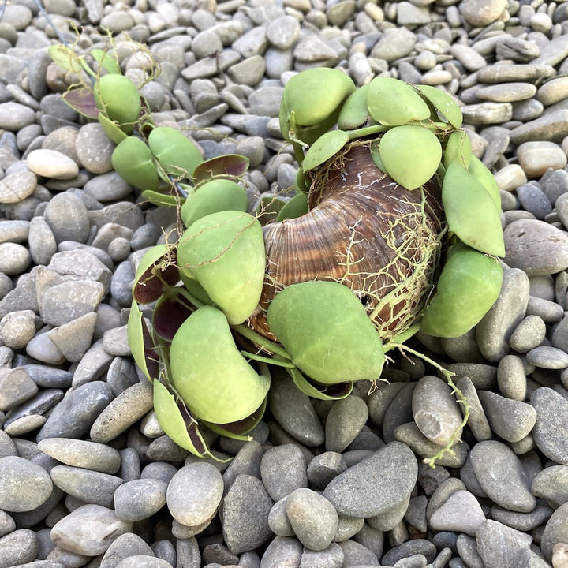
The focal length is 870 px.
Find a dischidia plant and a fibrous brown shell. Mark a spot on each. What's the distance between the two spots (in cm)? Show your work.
Dischidia plant: at (307, 260), depth: about 28.1 cm
Fibrous brown shell: at (360, 241), depth: about 28.2 cm
Gap across the image: about 1.8 cm
Depth gap = 28.2 - 28.1 = 0.1 cm
Straight-line distance = sqrt(gap across the image^2 + depth gap^2) = sqrt(1.8^2 + 0.1^2) = 1.8 cm
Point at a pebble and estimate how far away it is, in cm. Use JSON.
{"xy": [367, 486], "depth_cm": 27.9}
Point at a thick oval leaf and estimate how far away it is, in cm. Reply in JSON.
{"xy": [326, 332], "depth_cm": 26.2}
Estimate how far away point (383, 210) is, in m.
0.288
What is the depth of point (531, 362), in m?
0.305
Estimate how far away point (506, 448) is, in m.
0.292
